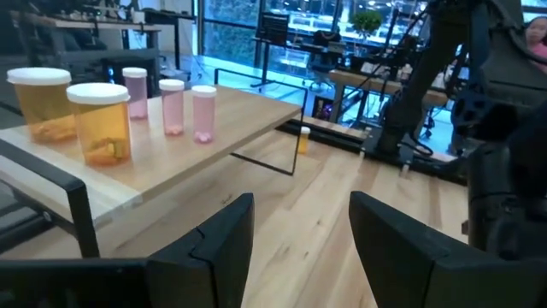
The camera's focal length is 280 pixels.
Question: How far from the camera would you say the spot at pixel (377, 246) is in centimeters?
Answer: 8 cm

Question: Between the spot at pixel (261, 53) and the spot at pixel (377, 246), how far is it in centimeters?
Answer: 457 cm

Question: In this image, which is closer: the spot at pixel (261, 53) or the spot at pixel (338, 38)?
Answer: the spot at pixel (338, 38)

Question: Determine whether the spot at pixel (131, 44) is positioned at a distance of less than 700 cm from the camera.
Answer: yes

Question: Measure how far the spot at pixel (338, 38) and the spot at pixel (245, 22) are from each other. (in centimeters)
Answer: 150 cm

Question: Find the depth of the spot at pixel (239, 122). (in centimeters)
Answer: 40 cm

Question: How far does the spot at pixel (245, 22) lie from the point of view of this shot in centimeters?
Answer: 423 cm

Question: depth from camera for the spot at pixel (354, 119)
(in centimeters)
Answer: 273 cm

